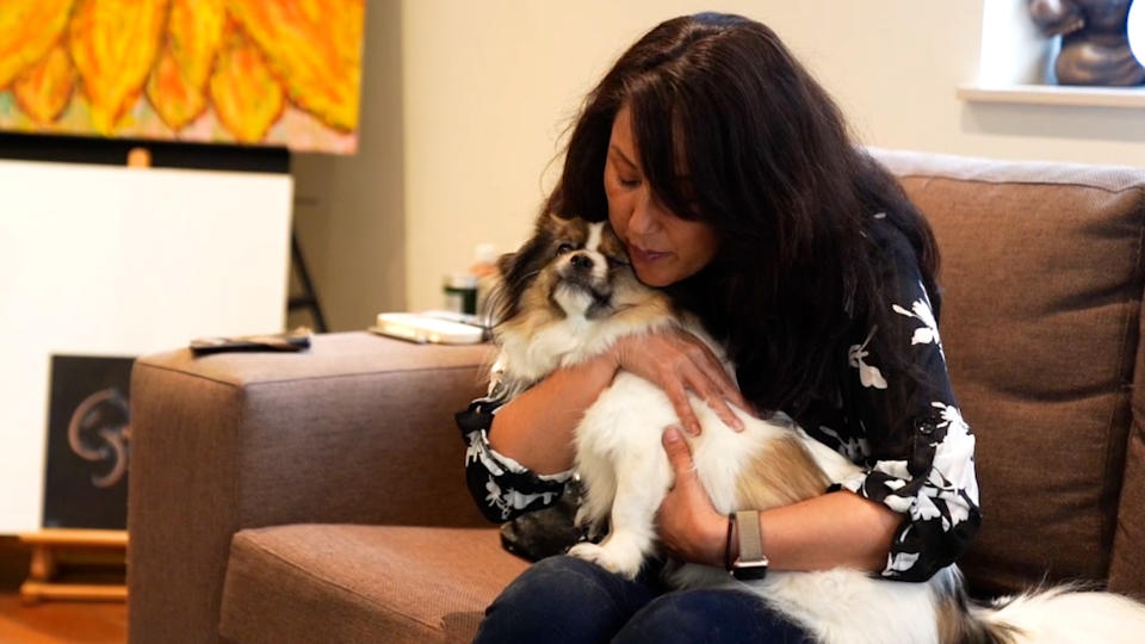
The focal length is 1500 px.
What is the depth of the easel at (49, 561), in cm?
317.0
